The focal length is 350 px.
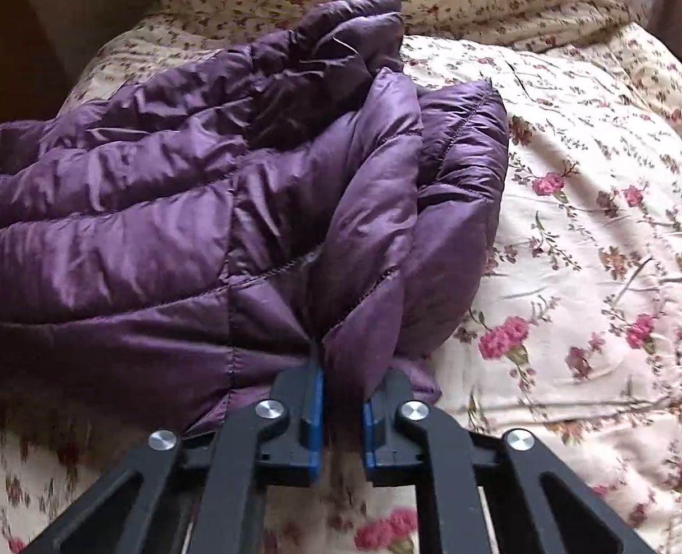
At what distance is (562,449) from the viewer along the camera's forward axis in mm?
132

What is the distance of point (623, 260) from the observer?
0.569 feet

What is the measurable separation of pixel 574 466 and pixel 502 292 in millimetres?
106

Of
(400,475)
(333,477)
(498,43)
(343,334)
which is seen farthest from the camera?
(498,43)

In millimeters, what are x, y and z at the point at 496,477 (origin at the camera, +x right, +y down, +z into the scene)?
(37, 49, 67)

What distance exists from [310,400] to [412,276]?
0.049 meters

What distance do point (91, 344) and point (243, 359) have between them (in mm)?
61

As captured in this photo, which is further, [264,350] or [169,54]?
[169,54]

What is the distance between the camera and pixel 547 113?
0.775 feet

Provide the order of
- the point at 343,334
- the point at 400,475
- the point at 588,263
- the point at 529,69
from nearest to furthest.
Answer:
the point at 400,475, the point at 343,334, the point at 588,263, the point at 529,69

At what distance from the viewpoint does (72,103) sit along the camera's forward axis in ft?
1.362

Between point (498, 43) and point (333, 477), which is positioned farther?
point (498, 43)

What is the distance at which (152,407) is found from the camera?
0.376 ft

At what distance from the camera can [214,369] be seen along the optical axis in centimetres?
11.3

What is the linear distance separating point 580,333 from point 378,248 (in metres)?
0.141

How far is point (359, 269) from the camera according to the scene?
0.105 m

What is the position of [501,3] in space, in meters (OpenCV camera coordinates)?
(0.368, -0.609, 0.531)

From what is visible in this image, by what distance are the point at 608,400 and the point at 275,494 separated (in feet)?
0.596

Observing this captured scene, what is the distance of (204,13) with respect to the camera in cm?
60.2

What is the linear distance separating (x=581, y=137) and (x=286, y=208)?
25.7cm

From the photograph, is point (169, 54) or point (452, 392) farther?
point (169, 54)

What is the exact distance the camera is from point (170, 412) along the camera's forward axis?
0.378 ft

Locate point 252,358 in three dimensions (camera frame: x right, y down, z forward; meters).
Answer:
(-0.031, 0.029, 0.115)
